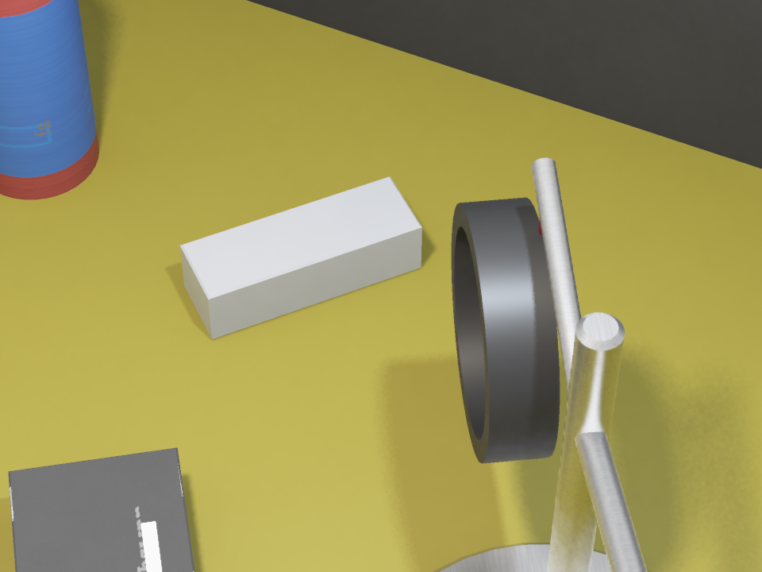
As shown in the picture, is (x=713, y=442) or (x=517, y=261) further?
(x=713, y=442)

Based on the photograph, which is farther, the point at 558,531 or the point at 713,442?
the point at 713,442

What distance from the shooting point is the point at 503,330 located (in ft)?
2.243

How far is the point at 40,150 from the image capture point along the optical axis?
92.2cm

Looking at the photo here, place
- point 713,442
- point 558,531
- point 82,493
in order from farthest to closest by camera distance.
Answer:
point 713,442
point 82,493
point 558,531

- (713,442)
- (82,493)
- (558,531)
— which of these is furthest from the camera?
(713,442)

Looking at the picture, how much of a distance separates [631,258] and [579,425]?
0.311 meters

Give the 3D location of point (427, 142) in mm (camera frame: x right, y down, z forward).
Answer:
(22, -68, 969)

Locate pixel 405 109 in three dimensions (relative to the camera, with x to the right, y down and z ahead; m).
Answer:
(0.012, -0.085, 0.984)

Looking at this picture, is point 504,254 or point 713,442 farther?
point 713,442

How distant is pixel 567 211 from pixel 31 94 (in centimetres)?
24.7

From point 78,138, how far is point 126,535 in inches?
8.61

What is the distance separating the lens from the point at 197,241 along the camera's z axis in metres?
0.890

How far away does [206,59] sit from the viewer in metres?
1.005

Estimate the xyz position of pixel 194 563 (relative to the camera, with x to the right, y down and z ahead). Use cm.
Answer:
(-7.4, 11.0, 81.7)

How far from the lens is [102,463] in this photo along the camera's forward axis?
81.4 centimetres

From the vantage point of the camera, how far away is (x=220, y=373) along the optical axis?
879 millimetres

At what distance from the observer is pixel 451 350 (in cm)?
88.8

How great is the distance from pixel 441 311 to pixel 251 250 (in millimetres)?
88

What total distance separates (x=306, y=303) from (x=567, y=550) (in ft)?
0.850

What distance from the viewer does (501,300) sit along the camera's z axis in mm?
685

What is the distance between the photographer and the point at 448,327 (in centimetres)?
89.6

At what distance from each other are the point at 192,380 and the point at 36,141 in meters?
0.134
